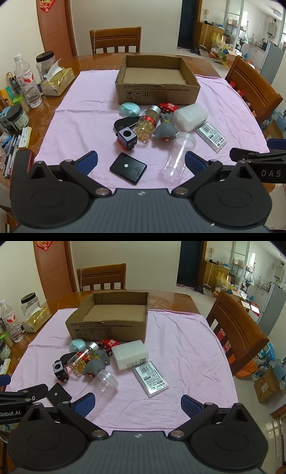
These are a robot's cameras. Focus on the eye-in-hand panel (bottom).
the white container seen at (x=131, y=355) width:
8.3 centimetres
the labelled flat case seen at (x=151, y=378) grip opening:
5.3 centimetres
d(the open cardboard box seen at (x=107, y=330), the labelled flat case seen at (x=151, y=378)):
18.8 centimetres
